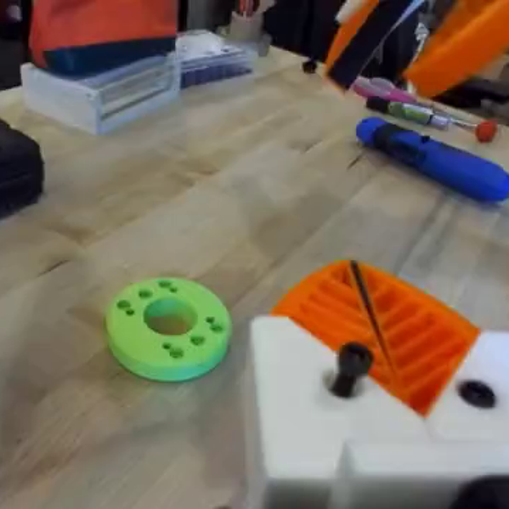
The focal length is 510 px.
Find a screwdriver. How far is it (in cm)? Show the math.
Position in the image: (450, 164)
Edges: (433, 178), (449, 145)
Size in pixels = √((449 - 433)² + (178 - 145)²) = 37 px
Real size ≈ 4.3 cm
Depth = focal length · real size / size in pixels = 510 · 4.3 / 37 = 59.3 cm
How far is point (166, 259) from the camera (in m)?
0.447
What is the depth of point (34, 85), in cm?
61.0
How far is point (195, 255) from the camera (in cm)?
45.7
